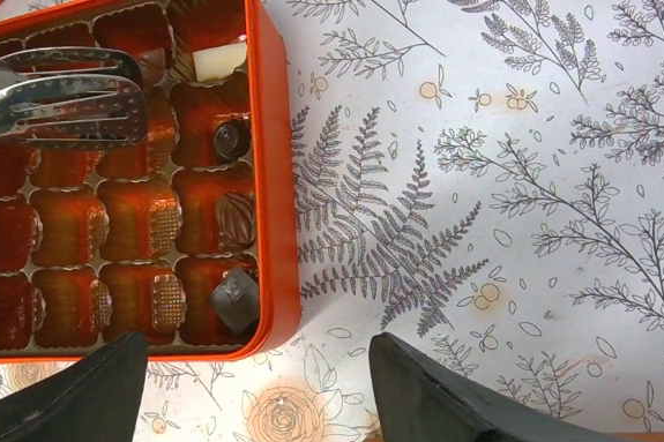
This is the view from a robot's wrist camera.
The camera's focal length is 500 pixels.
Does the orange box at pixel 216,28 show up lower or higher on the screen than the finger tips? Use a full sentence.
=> The orange box at pixel 216,28 is higher in the image.
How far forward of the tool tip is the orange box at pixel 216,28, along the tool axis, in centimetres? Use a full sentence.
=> The fingertips would draw even with the orange box at pixel 216,28 after a forward move of 18.7cm.
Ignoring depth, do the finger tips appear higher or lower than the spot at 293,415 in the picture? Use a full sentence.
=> In the picture, the finger tips appear higher than the spot at 293,415.
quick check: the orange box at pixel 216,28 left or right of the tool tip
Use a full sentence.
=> With the gripper as reference, the orange box at pixel 216,28 sits to the left.
